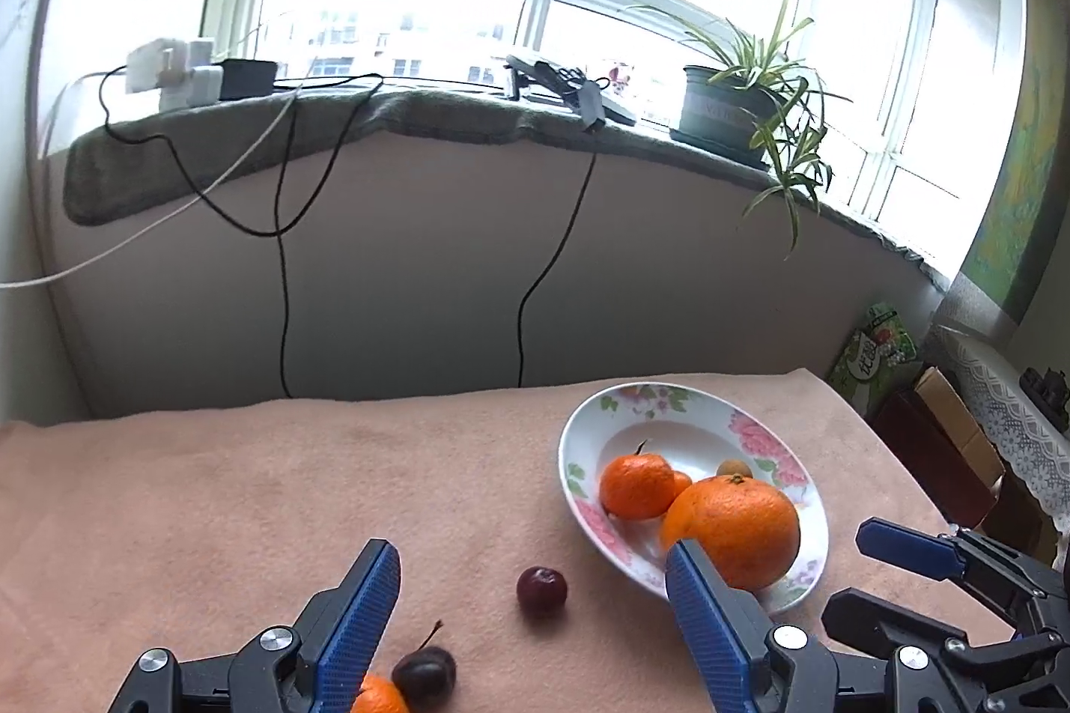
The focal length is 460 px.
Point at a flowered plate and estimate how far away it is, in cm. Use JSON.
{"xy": [693, 429], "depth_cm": 31.2}
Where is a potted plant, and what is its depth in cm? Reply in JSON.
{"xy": [748, 111], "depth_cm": 41.7}
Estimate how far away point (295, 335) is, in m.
0.377
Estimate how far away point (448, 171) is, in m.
0.338
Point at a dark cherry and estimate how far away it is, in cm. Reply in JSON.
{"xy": [540, 588], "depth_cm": 20.3}
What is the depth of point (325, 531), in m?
0.216
